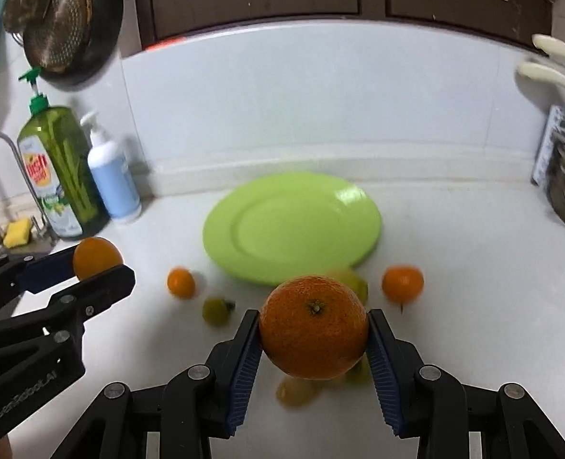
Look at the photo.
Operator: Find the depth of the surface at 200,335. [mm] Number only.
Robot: 265
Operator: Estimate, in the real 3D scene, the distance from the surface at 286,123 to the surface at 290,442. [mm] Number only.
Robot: 398
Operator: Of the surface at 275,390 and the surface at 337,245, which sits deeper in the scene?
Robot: surface at 337,245
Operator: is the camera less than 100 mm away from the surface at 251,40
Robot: No
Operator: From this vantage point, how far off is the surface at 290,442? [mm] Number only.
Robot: 178
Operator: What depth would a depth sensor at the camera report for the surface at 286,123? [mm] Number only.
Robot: 422
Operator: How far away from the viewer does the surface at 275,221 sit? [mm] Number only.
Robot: 386
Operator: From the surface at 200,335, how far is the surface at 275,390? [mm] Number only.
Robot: 92
